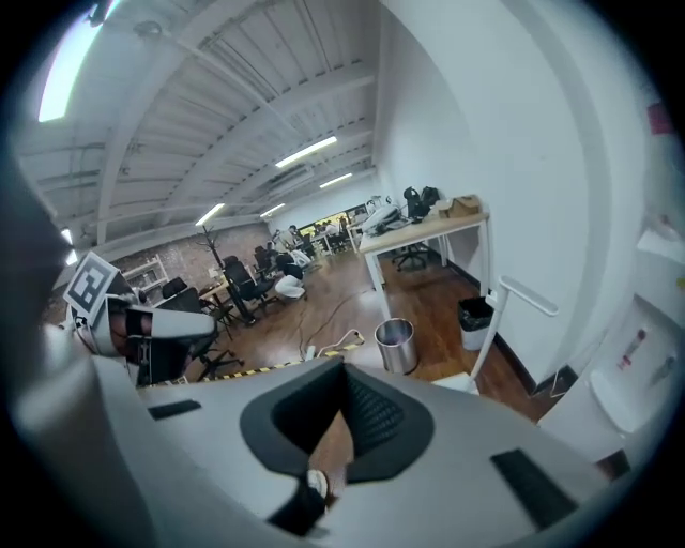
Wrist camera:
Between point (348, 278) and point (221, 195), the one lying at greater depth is point (221, 195).
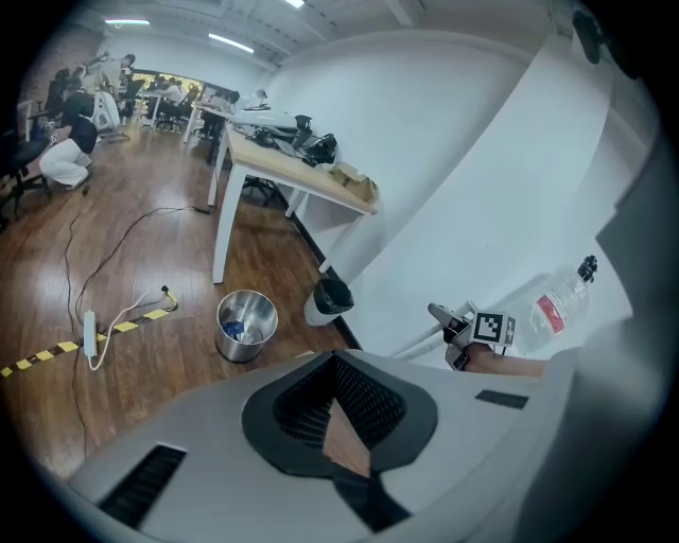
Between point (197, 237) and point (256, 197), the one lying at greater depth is point (256, 197).
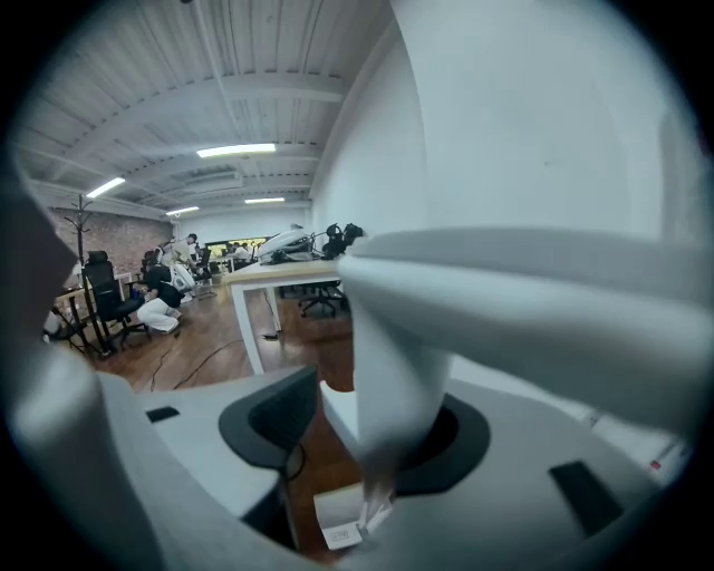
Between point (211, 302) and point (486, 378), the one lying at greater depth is point (211, 302).
